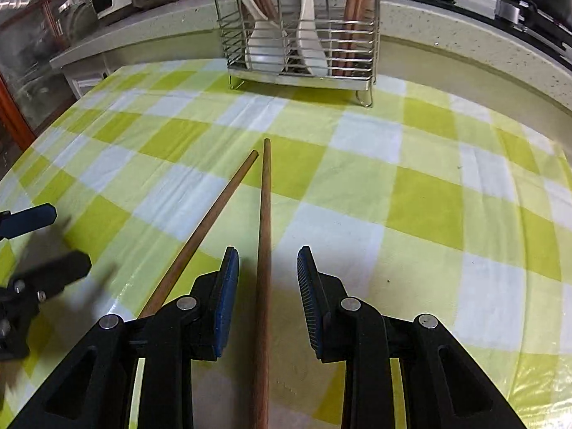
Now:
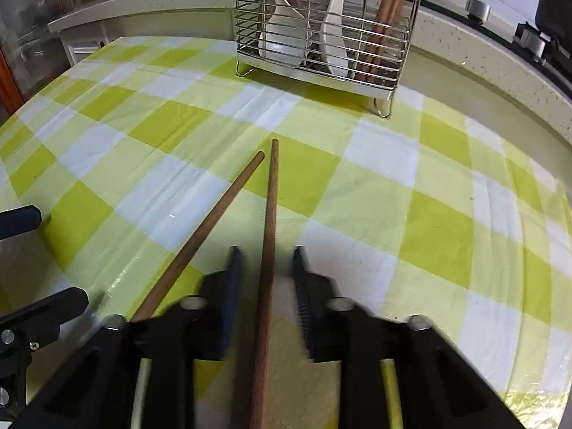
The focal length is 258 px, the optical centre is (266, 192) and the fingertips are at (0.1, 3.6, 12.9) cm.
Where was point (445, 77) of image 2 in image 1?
[425, 61]
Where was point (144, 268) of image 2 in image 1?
[160, 257]
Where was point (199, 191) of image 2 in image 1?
[203, 190]
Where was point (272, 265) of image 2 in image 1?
[269, 247]
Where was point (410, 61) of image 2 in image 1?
[385, 50]
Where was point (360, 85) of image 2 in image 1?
[339, 80]
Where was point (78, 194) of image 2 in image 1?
[99, 206]
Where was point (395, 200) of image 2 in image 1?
[380, 177]
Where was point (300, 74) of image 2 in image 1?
[285, 79]
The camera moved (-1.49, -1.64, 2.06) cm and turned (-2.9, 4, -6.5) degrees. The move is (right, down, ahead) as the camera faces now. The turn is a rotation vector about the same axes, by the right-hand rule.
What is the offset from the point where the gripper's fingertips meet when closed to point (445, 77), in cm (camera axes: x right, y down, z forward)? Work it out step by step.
In image 1: (425, 61)
Lens distortion: too large to triangulate
Depth ≈ 20.5 cm
Right of the camera ≈ 19.0 cm
Down from the camera ≈ -12.2 cm
From the fingertips = (right, down, depth) - fingertips = (19.0, -12.2, 20.5) - (0.1, 3.6, 12.9) = (18.9, -15.8, 7.6) cm
Between the fingers? no
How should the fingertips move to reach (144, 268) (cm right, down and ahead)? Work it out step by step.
In image 1: (160, 257)
Lens distortion: too large to triangulate
Depth ≈ 12.7 cm
Right of the camera ≈ -6.8 cm
Down from the camera ≈ 4.2 cm
From the fingertips = (right, down, depth) - fingertips = (-6.8, 4.2, 12.7) - (0.1, 3.6, 12.9) = (-6.9, 0.6, -0.2) cm
Between the fingers? no
